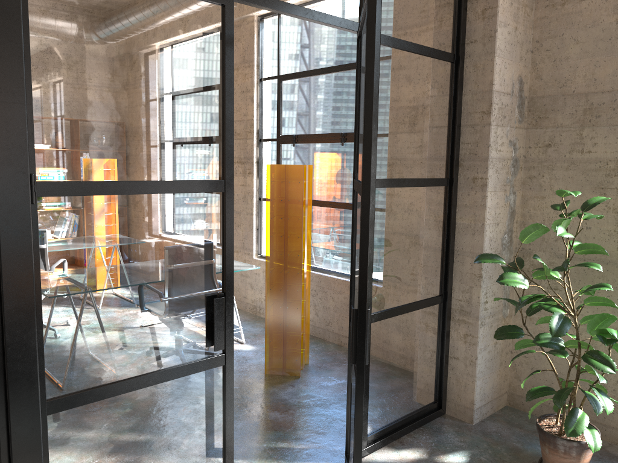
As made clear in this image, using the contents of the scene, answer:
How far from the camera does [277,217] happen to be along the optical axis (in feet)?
13.3

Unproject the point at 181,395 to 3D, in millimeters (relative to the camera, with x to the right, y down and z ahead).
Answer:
(-527, 679, 2218)

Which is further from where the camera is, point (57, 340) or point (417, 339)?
point (417, 339)

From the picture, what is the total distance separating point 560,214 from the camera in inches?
115

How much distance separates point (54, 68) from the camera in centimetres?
176

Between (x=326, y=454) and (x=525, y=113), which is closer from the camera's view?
(x=326, y=454)

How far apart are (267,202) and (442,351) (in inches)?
64.8

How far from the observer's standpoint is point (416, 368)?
336cm

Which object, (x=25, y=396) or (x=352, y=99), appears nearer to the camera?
(x=25, y=396)

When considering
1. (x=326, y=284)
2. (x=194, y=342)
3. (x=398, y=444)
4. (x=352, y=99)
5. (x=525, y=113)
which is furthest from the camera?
(x=326, y=284)

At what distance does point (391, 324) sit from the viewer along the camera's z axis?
124 inches

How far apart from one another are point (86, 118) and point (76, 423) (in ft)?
3.57

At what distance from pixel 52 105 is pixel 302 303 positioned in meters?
2.79

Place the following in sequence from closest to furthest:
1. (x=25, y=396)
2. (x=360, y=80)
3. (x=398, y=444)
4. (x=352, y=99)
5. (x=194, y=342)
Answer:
(x=25, y=396)
(x=194, y=342)
(x=360, y=80)
(x=398, y=444)
(x=352, y=99)

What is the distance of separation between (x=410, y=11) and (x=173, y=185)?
5.71 ft

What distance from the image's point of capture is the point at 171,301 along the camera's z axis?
214 cm

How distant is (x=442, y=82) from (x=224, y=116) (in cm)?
160

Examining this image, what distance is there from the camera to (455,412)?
353cm

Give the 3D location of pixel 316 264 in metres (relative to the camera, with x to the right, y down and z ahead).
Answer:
(0.07, 0.32, 5.17)

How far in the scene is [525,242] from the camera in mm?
2892

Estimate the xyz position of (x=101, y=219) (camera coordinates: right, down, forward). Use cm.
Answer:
(-74, -4, 191)

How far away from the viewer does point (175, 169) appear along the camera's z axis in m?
2.09

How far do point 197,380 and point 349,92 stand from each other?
3.17m
